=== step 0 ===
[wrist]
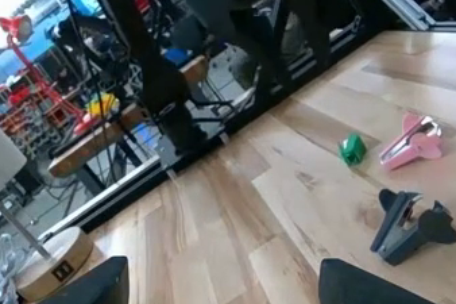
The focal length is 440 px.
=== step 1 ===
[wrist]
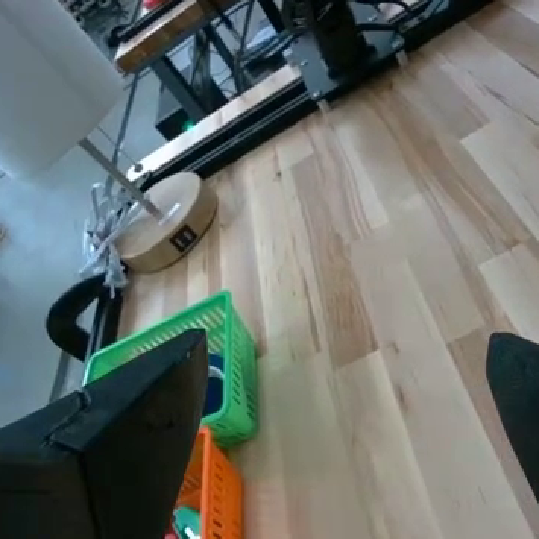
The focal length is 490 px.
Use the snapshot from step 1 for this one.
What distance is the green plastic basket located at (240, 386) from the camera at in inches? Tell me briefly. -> Approximately 14.3 inches.
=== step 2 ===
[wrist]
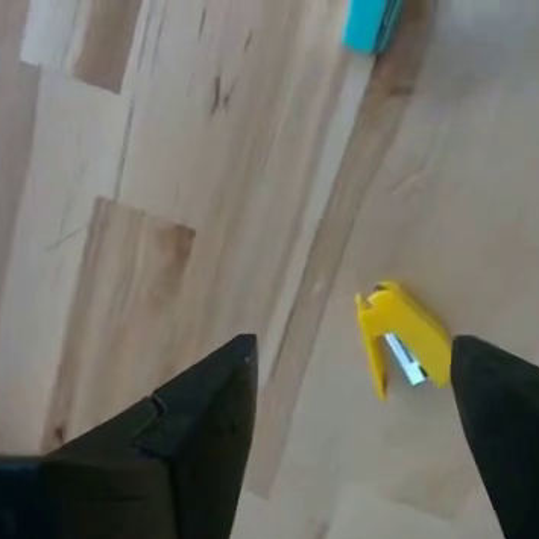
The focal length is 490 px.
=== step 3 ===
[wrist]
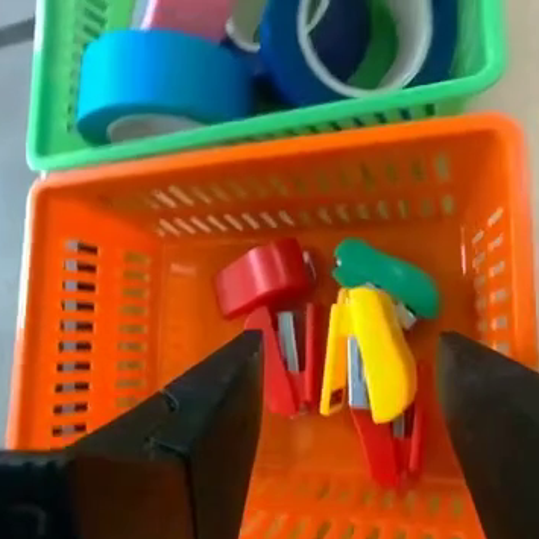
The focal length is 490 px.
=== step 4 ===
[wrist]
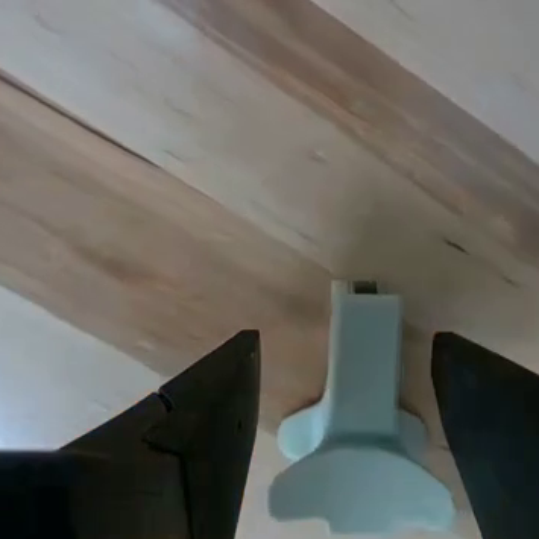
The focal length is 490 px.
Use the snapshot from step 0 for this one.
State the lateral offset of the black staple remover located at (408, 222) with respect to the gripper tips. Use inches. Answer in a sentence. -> My estimate is 6.0 inches to the right.
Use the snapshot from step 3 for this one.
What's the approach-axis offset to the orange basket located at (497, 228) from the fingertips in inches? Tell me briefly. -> About 1.1 inches along the axis.
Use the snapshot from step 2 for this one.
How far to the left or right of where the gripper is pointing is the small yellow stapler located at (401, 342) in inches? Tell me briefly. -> Estimate: 0.9 inches to the right.
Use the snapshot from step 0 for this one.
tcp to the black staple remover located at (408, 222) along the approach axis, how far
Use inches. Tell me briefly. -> 8.1 inches in the pointing direction.
